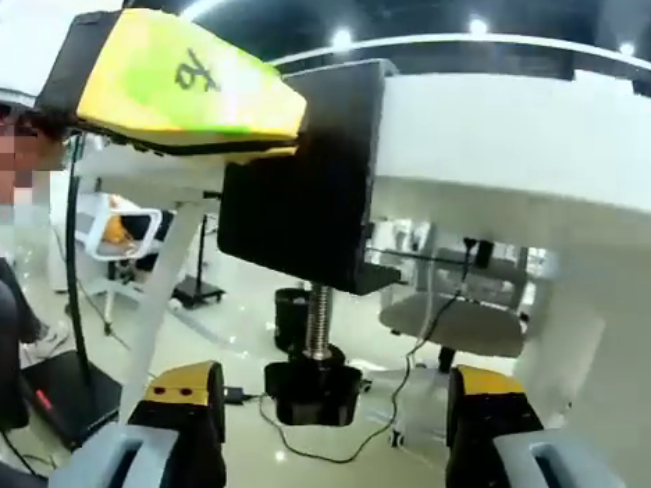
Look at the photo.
[INFO] camera range to the black knob at (316, 389): 9.4 cm
[INFO] closer to camera (the desk at (550, 157) vs the fixture at (299, 198)): the desk
[INFO] pixel (358, 289) depth estimate: 6.5 cm
[INFO] camera range to pixel (285, 412): 9.2 cm
[INFO] point-to-point distance the desk at (550, 157)–the fixture at (299, 198): 5.6 cm
